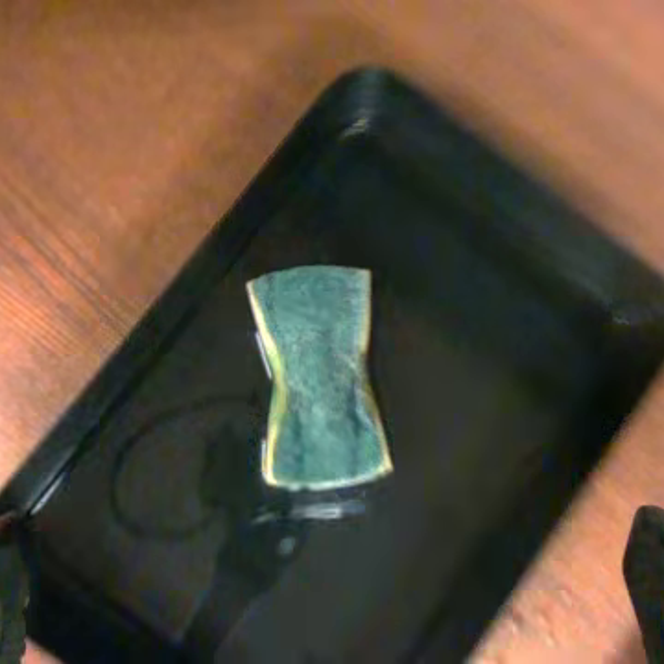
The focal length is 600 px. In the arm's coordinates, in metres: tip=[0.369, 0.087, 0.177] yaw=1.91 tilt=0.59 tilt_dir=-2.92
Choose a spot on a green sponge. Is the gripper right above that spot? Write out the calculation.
Green sponge: pixel (325, 449)
Where the gripper would land: (303, 463)
Error right in the picture ≈ 0.010 m
Error up in the picture ≈ 0.006 m
Picture right, in the arm's axes = (cos(yaw), sin(yaw)) = (cos(1.91), sin(1.91)) = (-0.333, 0.943)
Picture up, in the arm's axes = (-sin(yaw), cos(yaw)) = (-0.943, -0.333)
Move = error right · picture right + error up · picture up = 0.010 · (-0.333, 0.943) + 0.006 · (-0.943, -0.333) = (-0.009, 0.007) m
Target = tip + move = (0.369, 0.087) + (-0.009, 0.007) = (0.360, 0.094) m
Distance to move = √((-0.009)² + 0.007²) = 0.011 m
Lined up (within 0.02 m)? 0.011 < 0.02, so yes
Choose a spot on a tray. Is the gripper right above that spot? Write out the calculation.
Tray: pixel (526, 320)
Where the gripper would land: (303, 463)
Error right in the picture ≈ 0.108 m
Error up in the picture ≈ 0.067 m
Picture right, in the arm's axes = (cos(yaw), sin(yaw)) = (cos(1.91), sin(1.91)) = (-0.333, 0.943)
Picture up, in the arm's axes = (-sin(yaw), cos(yaw)) = (-0.943, -0.333)
Move = error right · picture right + error up · picture up = 0.108 · (-0.333, 0.943) + 0.067 · (-0.943, -0.333) = (-0.099, 0.080) m
Target = tip + move = (0.369, 0.087) + (-0.099, 0.080) = (0.270, 0.167) m
Distance to move = √((-0.099)² + 0.080²) = 0.127 m
Lined up (within 0.02 m)? 0.127 ≥ 0.02, so no
